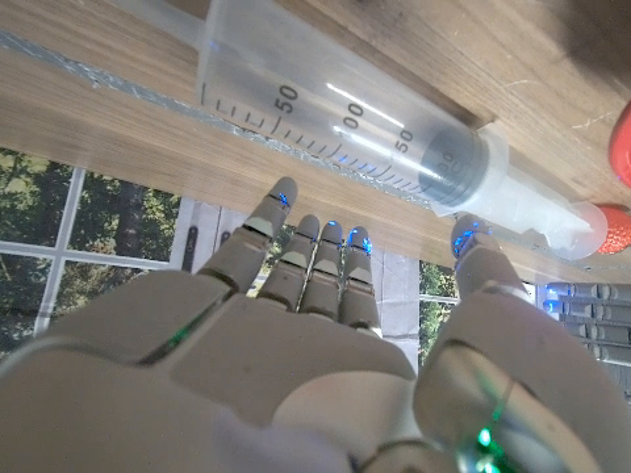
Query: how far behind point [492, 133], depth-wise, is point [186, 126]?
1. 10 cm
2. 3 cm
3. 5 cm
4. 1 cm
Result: 1. 10 cm
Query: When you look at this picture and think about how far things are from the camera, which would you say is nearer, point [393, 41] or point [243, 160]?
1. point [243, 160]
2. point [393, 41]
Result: 2. point [393, 41]
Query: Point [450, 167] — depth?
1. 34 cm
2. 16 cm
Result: 2. 16 cm
